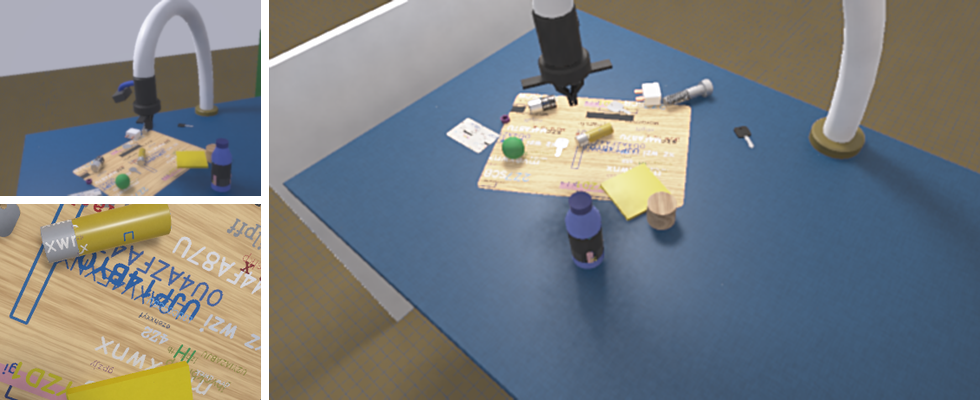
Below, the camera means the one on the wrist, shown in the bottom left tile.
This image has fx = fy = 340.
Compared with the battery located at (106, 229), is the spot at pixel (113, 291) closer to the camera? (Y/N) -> N.
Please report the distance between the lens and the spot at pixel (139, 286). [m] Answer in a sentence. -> Measured from the camera, the spot at pixel (139, 286) is 0.222 metres away.
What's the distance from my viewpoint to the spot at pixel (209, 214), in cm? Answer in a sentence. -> The z-distance from the camera to the spot at pixel (209, 214) is 21.6 centimetres.
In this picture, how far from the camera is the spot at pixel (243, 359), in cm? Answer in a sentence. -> Along the camera's viewing axis, the spot at pixel (243, 359) is 25.8 centimetres out.
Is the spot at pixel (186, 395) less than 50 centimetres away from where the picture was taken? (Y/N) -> Y.
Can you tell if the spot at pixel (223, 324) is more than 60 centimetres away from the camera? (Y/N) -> N.
